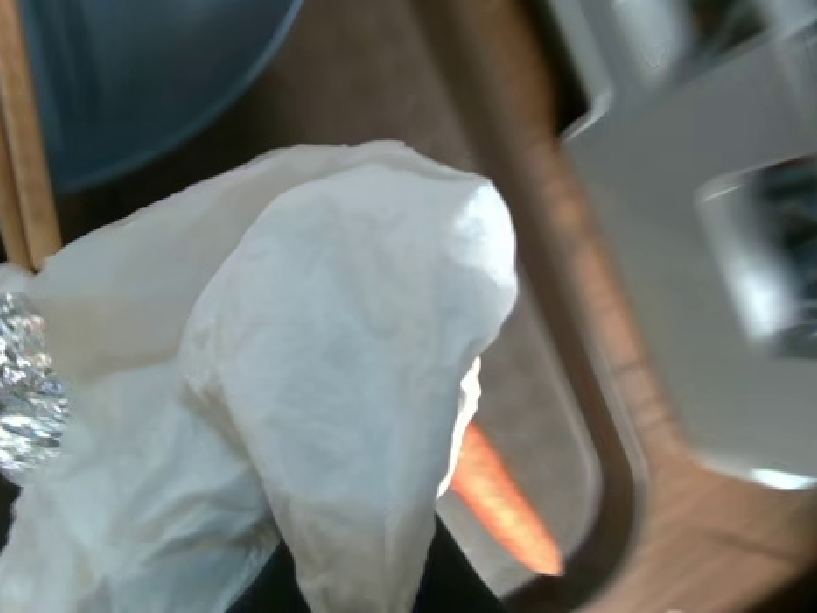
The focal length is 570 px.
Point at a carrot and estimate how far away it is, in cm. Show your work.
Position in the image: (483, 484)
Opposite edges: (481, 522), (522, 495)
Apparent size = √((522 − 481)² + (522 − 495)²) = 49 px
True size ≈ 1.8 cm
Distance = focal length × true size / apparent size = 570 × 1.8 / 49 = 20.9 cm
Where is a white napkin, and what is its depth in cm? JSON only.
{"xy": [300, 358], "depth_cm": 9.5}
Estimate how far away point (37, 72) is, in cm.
19.4
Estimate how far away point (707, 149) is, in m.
0.18
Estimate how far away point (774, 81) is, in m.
0.15
